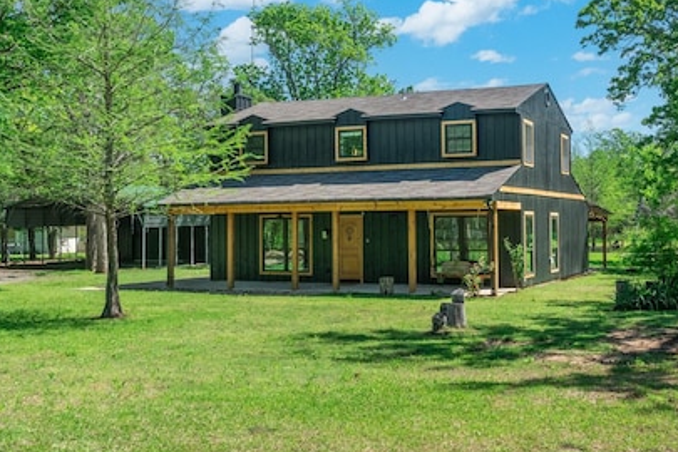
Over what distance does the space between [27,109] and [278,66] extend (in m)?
36.8

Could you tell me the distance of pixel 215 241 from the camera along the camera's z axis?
2574cm

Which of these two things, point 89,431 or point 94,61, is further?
point 94,61

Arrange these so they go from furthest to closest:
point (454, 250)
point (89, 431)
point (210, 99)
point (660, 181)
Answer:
1. point (660, 181)
2. point (454, 250)
3. point (210, 99)
4. point (89, 431)

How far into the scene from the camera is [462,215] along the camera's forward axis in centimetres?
2139

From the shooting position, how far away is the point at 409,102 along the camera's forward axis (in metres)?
24.4

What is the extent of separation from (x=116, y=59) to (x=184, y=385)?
313 inches

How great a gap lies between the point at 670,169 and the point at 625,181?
784 inches

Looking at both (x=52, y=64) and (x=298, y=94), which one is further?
(x=298, y=94)

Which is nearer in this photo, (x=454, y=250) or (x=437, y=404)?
(x=437, y=404)

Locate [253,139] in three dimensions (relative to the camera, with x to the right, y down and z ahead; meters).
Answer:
(-2.93, -3.00, 26.25)

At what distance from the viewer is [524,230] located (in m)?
21.6

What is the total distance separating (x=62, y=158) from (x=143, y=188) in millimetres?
3261

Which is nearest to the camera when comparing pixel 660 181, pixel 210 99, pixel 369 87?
pixel 210 99

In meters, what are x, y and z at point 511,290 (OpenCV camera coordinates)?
(4.76, 1.78, 20.40)

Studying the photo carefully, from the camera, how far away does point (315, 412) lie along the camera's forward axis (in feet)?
26.0

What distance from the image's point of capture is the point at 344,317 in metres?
15.7

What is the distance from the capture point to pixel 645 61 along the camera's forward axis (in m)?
28.9

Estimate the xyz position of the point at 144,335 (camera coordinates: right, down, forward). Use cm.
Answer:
(-341, 193, 1378)

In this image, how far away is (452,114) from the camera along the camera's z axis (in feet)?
73.8

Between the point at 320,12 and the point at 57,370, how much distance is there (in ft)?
143

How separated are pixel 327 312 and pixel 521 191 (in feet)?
24.8

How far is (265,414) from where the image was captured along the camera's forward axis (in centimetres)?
793
